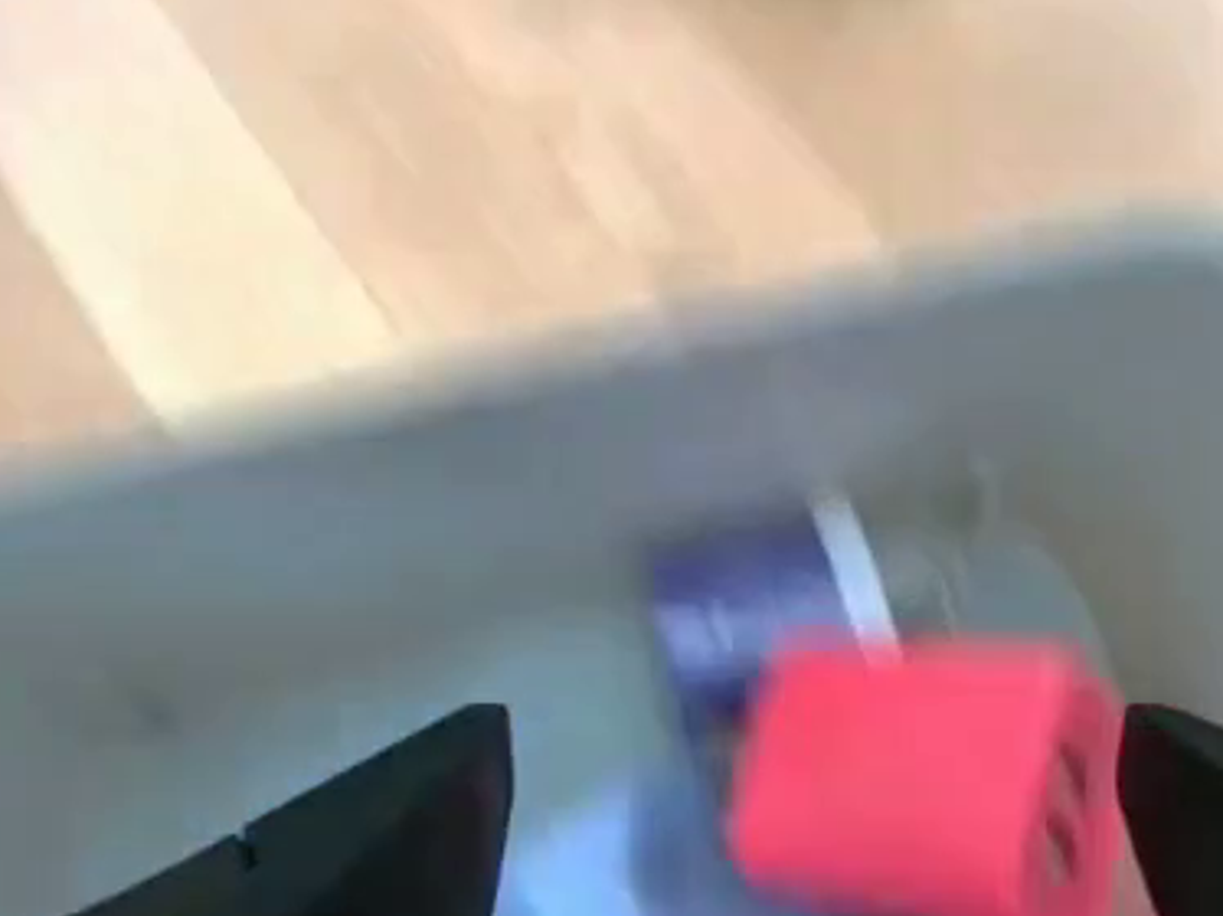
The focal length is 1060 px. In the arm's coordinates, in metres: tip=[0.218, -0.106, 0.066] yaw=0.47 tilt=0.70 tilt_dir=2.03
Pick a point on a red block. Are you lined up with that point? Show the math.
Red block: at (923, 793)
Where the gripper would land, going straight down: (800, 771)
Gap right in the picture ≈ 0.013 m
Gap up in the picture ≈ -0.003 m
Picture right, in the arm's axes = (cos(yaw), sin(yaw)) = (cos(0.47), sin(0.47)) = (0.892, 0.453)
Picture up, in the arm's axes = (-sin(yaw), cos(yaw)) = (-0.453, 0.892)
Move = gap right * picture right + gap up * picture up = 0.013 * (0.892, 0.453) + (-0.003) * (-0.453, 0.892) = (0.013, 0.003) m
Goal = tip + move = (0.218, -0.106) + (0.013, 0.003) = (0.231, -0.103) m
Length of the move = sqrt(0.013^2 + 0.003^2) = 0.013 m
Lined up (within 0.02 m)? 0.013 < 0.02, so yes
